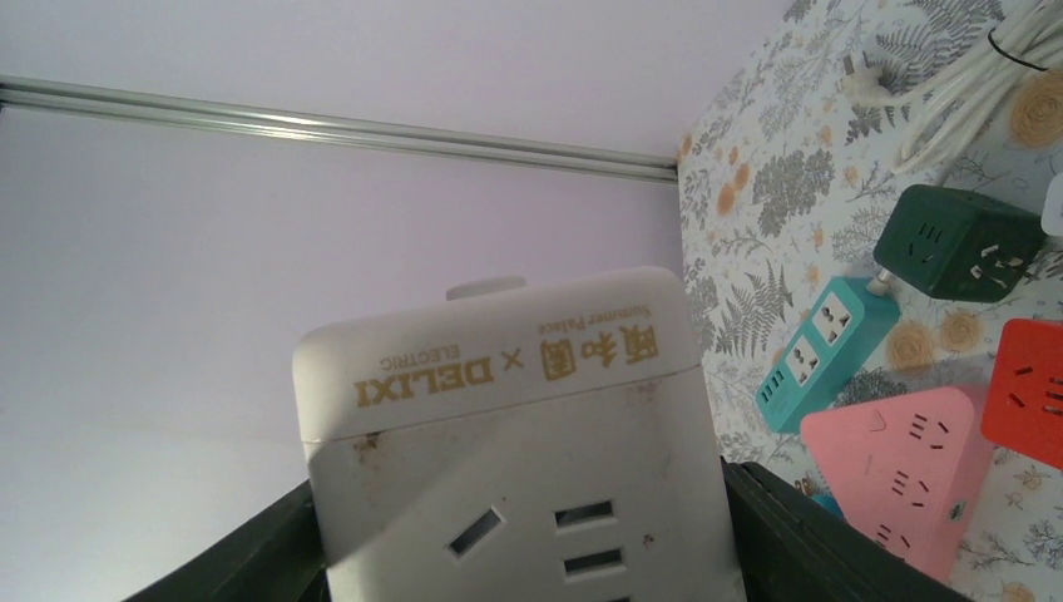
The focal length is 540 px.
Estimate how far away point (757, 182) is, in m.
0.609
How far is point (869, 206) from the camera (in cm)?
44.6
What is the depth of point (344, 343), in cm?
7.2
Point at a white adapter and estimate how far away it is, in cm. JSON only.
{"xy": [500, 427], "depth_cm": 7.3}
